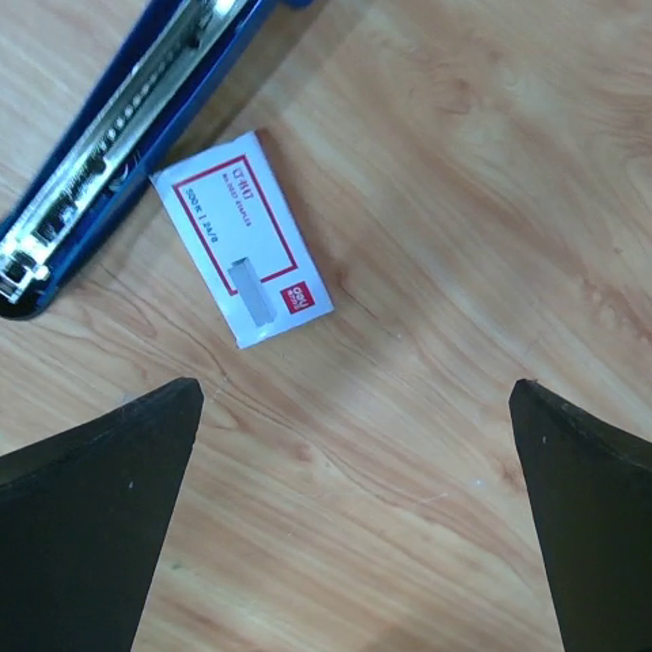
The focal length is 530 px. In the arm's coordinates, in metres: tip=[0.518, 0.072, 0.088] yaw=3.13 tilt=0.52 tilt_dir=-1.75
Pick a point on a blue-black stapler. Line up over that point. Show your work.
Blue-black stapler: pixel (182, 46)
Going straight down, the gripper lands at: (344, 314)
Gap right in the image ≈ -0.046 m
Gap up in the image ≈ 0.093 m
Image right, in the arm's axes = (cos(yaw), sin(yaw)) = (cos(3.13), sin(3.13)) = (-1.000, 0.012)
Image up, in the arm's axes = (-sin(yaw), cos(yaw)) = (-0.012, -1.000)
Move = gap right · image right + gap up · image up = -0.046 · (-1.000, 0.012) + 0.093 · (-0.012, -1.000) = (0.045, -0.094) m
Target = tip + move = (0.518, 0.072) + (0.045, -0.094) = (0.563, -0.022) m
Length of the move = √(0.045² + (-0.094)²) = 0.104 m
Already lined up (within 0.02 m)? 0.104 ≥ 0.02, so no
